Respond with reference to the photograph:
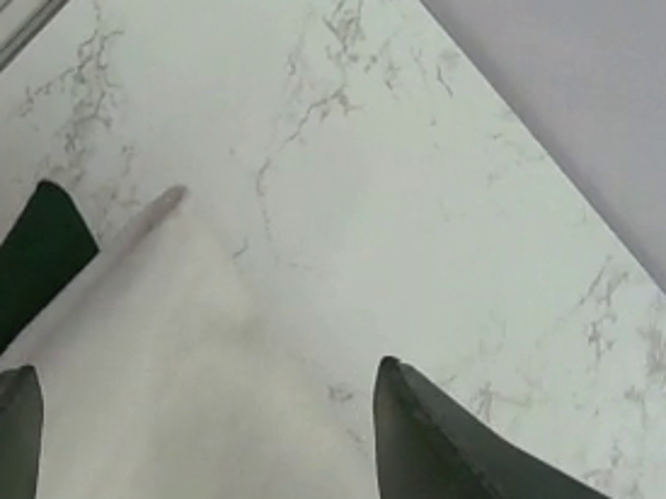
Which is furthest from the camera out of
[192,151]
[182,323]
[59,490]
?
[192,151]

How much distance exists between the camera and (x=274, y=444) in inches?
8.49

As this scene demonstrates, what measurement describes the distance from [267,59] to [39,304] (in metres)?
0.208

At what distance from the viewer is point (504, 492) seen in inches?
3.81

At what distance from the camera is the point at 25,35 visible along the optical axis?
1.085ft

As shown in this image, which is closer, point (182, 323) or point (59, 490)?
point (59, 490)

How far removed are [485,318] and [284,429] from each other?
0.225m

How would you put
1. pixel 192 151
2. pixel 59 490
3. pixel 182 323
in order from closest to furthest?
pixel 59 490 → pixel 182 323 → pixel 192 151

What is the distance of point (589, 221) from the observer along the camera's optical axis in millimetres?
473

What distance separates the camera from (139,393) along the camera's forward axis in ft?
0.635

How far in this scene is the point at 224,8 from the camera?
14.55 inches

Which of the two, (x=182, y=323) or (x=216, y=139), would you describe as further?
(x=216, y=139)

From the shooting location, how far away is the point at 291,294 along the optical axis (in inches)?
14.72

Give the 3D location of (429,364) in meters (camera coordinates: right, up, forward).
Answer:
(0.040, -0.049, 0.410)

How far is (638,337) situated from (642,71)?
0.476 feet

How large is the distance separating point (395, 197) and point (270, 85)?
0.073 m

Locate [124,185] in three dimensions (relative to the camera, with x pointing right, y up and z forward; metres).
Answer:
(-0.076, 0.023, 0.338)

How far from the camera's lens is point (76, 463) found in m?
0.182

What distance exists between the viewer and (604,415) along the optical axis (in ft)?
1.530

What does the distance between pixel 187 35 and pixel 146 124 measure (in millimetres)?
40

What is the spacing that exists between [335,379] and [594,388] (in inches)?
5.80

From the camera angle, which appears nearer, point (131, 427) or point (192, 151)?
point (131, 427)

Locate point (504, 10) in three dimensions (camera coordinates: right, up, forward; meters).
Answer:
(0.071, 0.100, 0.412)
